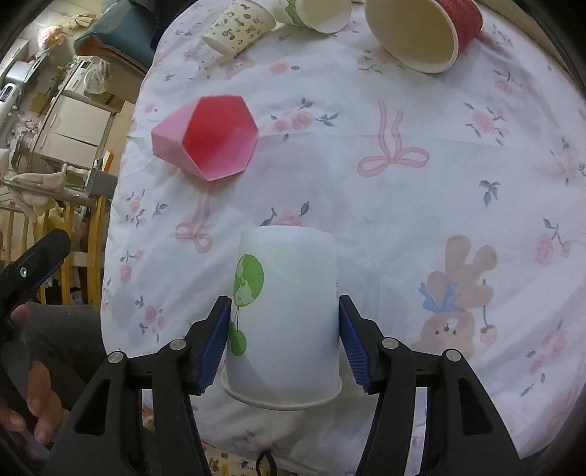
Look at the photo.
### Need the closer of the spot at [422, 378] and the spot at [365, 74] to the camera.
The spot at [422, 378].

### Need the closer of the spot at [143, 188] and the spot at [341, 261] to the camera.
The spot at [341, 261].

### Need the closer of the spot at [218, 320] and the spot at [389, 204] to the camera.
The spot at [218, 320].

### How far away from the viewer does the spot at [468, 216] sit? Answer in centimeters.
About 10.4 centimetres.

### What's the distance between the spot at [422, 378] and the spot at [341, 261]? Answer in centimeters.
About 8.7 centimetres.

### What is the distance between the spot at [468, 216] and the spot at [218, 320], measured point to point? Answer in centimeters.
About 15.2 centimetres.

